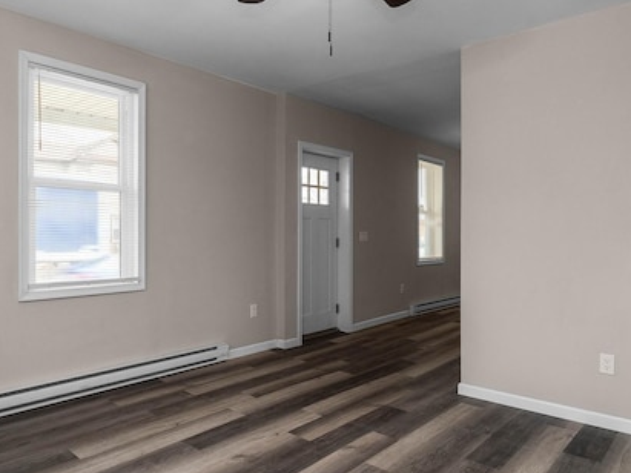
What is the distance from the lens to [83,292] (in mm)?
3435

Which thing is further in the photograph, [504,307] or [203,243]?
[203,243]

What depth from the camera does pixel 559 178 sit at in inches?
124

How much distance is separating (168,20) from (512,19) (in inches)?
88.6

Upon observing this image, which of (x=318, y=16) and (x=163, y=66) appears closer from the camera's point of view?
(x=318, y=16)

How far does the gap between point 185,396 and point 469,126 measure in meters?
2.82

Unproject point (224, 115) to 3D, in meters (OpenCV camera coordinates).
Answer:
(-0.82, -1.10, 4.39)

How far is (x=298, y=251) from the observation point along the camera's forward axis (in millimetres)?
5010

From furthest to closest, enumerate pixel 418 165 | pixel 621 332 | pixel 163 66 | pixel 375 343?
pixel 418 165 > pixel 375 343 > pixel 163 66 > pixel 621 332

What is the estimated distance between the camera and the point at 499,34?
3.35 meters

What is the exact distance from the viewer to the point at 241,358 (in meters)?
4.50

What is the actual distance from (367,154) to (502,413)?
3.56 metres

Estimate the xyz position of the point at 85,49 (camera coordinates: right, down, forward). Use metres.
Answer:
(-1.64, -1.33, 3.42)

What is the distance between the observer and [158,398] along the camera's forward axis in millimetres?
3416

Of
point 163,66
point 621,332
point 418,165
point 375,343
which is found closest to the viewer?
point 621,332

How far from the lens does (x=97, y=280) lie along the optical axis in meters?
3.56

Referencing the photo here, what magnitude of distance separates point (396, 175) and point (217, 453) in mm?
4637

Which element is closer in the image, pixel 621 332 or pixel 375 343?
pixel 621 332

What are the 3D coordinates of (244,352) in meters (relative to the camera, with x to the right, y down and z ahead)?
(-0.67, 1.09, 4.60)

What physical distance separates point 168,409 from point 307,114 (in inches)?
127

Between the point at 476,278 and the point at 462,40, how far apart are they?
5.64 ft

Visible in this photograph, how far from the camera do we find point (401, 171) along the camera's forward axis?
258 inches

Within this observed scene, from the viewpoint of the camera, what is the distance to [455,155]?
7868 millimetres
